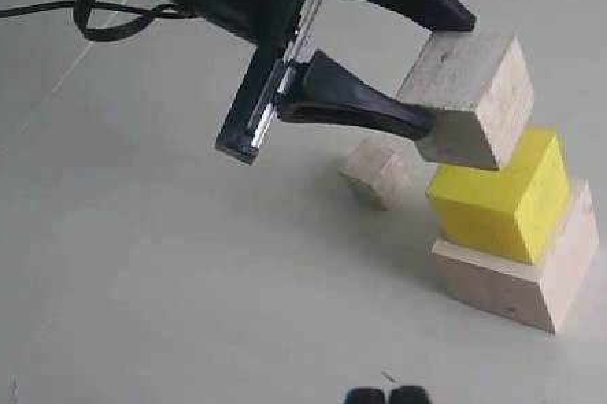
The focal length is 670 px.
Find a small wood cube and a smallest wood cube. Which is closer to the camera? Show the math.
Small wood cube: at (467, 77), depth ≈ 32.8 cm
Smallest wood cube: at (373, 173), depth ≈ 57.1 cm
Compare the depths: 32.8 < 57.1
Closer: small wood cube
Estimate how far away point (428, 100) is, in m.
0.332
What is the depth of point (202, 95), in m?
0.778
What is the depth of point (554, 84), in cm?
60.2
